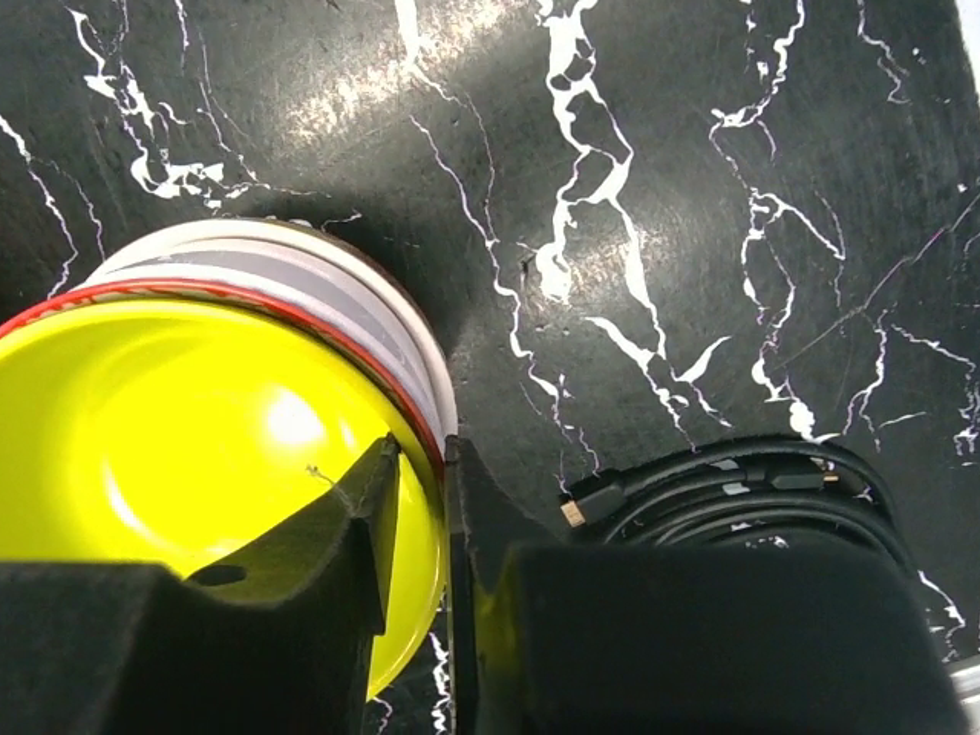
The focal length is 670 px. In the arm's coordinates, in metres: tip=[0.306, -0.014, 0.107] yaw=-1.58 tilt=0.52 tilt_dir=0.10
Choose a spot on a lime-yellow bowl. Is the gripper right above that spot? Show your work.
Lime-yellow bowl: at (133, 435)
Spot straight below the gripper: (443, 329)
Error right in the picture ≈ -0.076 m
Error up in the picture ≈ -0.007 m
Picture right, in the arm's axes = (cos(yaw), sin(yaw)) = (cos(-1.58), sin(-1.58)) = (-0.009, -1.000)
Picture up, in the arm's axes = (-sin(yaw), cos(yaw)) = (1.000, -0.009)
Move = error right × picture right + error up × picture up = -0.076 × (-0.009, -1.000) + (-0.007) × (1.000, -0.009) = (-0.006, 0.076) m
New position = tip + move = (0.306, -0.014) + (-0.006, 0.076) = (0.300, 0.062) m
Length of the move = √((-0.006)² + 0.076²) = 0.076 m
Lined up (within 0.02 m)? 0.076 ≥ 0.02, so no
